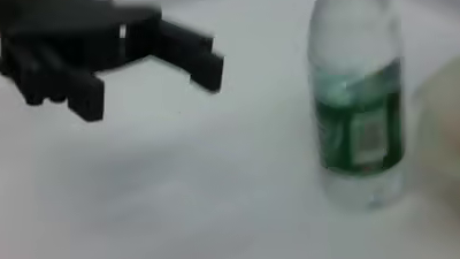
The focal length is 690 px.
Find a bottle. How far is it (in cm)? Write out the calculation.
Pixel: (355, 89)
Endpoints: (308, 70), (400, 62)
Size in the image = √((400 − 308)² + (70 − 62)²) = 92 px
Real size ≈ 5.7 cm
Distance = focal length × real size ÷ size in the image = 690 × 5.7 ÷ 92 = 42.8 cm
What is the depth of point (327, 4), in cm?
42.0
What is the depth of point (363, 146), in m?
0.444
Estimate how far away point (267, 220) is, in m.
0.478
